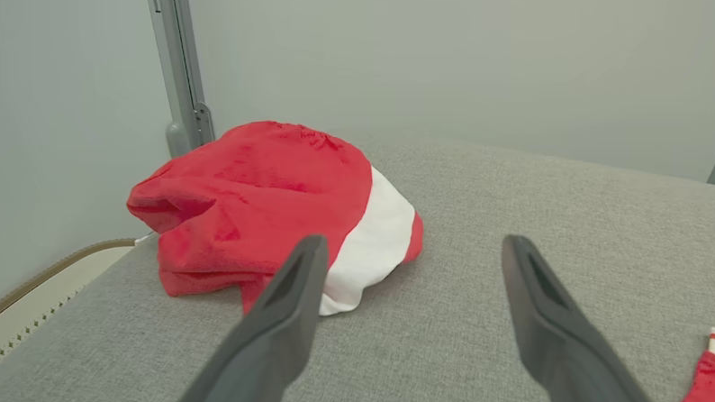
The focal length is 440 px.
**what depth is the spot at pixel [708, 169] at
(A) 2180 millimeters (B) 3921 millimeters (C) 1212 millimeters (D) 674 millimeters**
(D) 674 millimeters

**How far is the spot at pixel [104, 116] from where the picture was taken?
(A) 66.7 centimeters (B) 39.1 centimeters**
(A) 66.7 centimeters

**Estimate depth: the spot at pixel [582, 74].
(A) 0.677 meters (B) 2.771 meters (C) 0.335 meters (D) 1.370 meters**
(A) 0.677 meters

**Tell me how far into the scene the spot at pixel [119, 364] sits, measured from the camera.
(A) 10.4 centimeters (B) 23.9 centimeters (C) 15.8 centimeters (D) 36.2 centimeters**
(B) 23.9 centimeters

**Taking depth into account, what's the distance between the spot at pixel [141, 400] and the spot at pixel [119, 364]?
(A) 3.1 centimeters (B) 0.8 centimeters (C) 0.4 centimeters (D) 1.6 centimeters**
(A) 3.1 centimeters

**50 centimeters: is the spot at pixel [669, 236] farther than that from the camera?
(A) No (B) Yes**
(A) No

